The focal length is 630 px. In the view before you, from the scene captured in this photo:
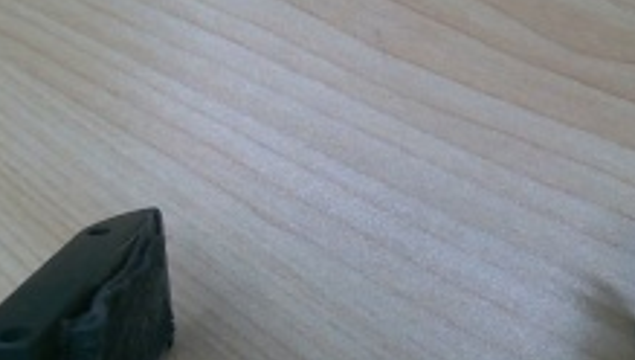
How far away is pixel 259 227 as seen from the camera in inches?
4.61

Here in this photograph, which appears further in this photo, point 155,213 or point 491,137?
point 491,137

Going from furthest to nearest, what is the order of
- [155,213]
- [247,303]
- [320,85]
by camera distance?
[320,85]
[247,303]
[155,213]

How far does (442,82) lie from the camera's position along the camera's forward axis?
0.133 meters

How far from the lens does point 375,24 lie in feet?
0.466

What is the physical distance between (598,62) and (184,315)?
101mm

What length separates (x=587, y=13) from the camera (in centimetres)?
14.2

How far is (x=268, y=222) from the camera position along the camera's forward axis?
0.386 ft

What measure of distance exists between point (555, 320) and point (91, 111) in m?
0.098

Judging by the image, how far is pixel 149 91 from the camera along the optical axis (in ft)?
0.439

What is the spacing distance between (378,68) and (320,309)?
0.055m

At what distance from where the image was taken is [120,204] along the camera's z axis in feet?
0.395

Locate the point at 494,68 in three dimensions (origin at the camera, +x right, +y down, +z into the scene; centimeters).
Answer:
(3.8, -2.4, 13.5)

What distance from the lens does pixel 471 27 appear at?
0.462 ft

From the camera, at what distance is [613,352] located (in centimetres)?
10.4

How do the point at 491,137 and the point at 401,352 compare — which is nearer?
the point at 401,352

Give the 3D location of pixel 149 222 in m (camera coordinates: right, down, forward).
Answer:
(-0.023, 0.006, 0.086)

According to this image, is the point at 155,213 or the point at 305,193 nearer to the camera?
the point at 155,213

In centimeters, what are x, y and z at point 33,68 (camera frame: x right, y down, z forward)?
(-6.0, -2.4, 13.8)

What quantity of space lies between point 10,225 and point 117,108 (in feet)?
0.100

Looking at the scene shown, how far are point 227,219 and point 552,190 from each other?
0.204 feet

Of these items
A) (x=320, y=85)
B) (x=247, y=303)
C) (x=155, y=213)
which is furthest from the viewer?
(x=320, y=85)

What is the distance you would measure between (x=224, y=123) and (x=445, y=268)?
0.053 meters
